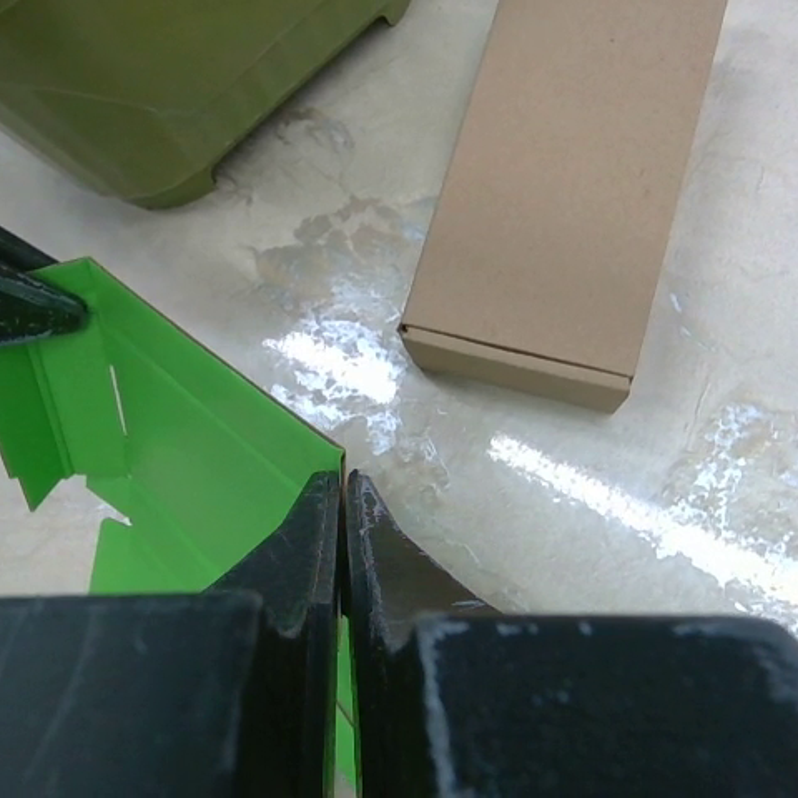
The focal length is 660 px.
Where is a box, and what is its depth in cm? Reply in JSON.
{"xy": [547, 236], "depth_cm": 25.7}
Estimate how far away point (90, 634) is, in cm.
3.3
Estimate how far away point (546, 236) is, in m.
0.257
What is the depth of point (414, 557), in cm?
9.4
